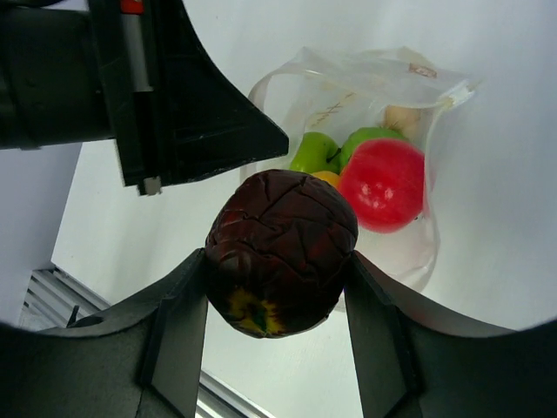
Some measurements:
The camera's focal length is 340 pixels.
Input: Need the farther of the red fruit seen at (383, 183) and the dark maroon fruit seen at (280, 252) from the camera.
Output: The red fruit is the more distant one.
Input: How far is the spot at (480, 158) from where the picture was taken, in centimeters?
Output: I'd say 35.3cm.
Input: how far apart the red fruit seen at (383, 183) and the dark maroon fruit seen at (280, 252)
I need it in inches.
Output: About 7.2in apart.
